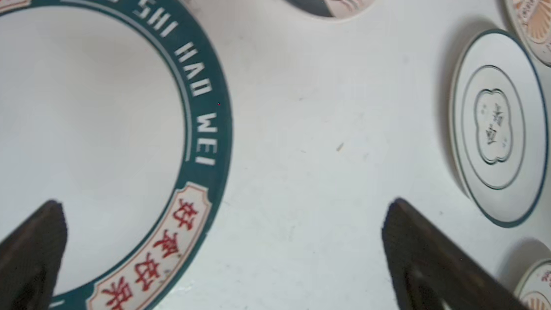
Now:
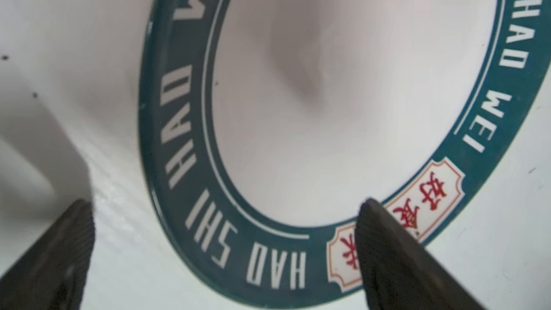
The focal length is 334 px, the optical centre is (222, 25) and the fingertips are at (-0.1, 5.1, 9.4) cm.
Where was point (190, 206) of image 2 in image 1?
out of view
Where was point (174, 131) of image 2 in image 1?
out of view
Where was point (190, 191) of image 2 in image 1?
out of view
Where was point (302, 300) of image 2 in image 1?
out of view
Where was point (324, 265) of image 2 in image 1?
out of view
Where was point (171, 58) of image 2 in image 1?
out of view
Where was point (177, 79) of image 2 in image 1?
out of view
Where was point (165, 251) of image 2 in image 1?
out of view
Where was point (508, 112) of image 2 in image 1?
[219, 125]
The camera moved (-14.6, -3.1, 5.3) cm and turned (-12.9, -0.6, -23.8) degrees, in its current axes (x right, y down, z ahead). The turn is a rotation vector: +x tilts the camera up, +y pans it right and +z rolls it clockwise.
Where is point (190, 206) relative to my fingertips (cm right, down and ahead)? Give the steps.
In image 1: out of view, so can't triangulate
Estimated depth ≈ 9.5 cm
Right of the camera ≈ -0.9 cm
Down from the camera ≈ 4.8 cm
Offset = (right, down, depth) - fingertips = (-0.9, 4.8, 9.5) - (-0.1, 5.1, 9.4) = (-0.8, -0.3, 0.1) cm
Is that point where the fingertips would close? yes
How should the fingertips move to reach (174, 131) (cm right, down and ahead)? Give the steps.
In image 1: out of view, so can't triangulate
Estimated depth ≈ 8.6 cm
Right of the camera ≈ -1.3 cm
Down from the camera ≈ 2.6 cm
Offset = (right, down, depth) - fingertips = (-1.3, 2.6, 8.6) - (-0.1, 5.1, 9.4) = (-1.2, -2.5, -0.8) cm
Is that point where the fingertips would close? no
